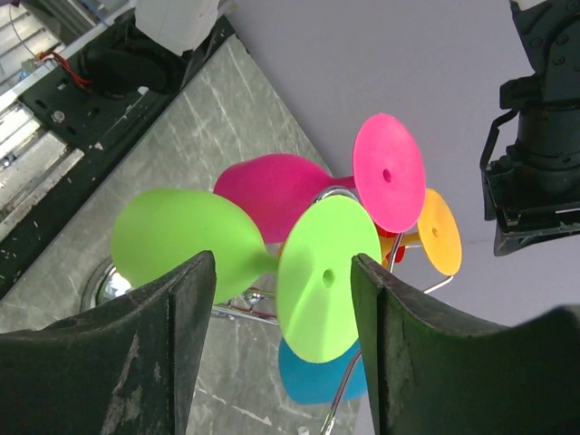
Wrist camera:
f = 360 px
A straight line from the surface at x=391, y=412 to the surface at x=484, y=17 would be 58.6 cm long.
Going straight from the surface at x=515, y=168 to the surface at x=288, y=93 covers 49.0 cm.
Measured point to point, the surface at x=161, y=198 and the surface at x=197, y=187 are 29.1 cm apart.
